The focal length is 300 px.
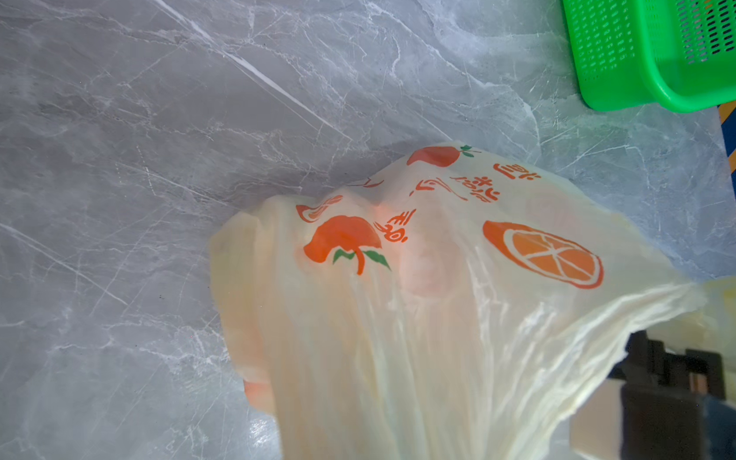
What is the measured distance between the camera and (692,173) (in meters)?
0.445

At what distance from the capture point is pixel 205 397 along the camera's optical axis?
0.865 feet

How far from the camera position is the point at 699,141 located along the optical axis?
451 mm

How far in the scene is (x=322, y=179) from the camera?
0.972 feet

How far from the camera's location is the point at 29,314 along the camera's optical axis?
9.21 inches

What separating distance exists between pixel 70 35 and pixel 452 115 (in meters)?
0.350

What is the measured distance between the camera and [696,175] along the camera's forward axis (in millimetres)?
447

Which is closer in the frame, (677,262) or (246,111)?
(246,111)

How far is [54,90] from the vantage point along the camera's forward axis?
0.243 metres

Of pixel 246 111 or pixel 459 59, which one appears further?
pixel 459 59

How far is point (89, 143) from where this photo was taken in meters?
0.247

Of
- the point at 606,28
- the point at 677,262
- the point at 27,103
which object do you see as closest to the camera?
the point at 27,103

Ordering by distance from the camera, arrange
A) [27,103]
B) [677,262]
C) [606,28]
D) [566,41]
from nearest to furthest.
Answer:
[27,103]
[606,28]
[566,41]
[677,262]

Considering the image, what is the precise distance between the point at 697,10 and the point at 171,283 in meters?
0.732

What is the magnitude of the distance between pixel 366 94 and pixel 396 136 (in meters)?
0.051

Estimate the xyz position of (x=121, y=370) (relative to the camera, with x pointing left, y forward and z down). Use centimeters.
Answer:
(20.2, 24.8, 10.8)

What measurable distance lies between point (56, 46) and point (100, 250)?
6.15 inches

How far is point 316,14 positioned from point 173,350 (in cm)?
32.2

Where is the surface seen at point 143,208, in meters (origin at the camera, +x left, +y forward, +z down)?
(0.189, 0.256, -0.017)

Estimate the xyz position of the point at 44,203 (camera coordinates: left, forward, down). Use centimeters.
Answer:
(25.3, 23.8, -2.0)

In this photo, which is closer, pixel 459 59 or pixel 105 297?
pixel 105 297

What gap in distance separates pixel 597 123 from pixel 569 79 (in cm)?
6.9

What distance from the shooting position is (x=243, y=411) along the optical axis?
0.890ft
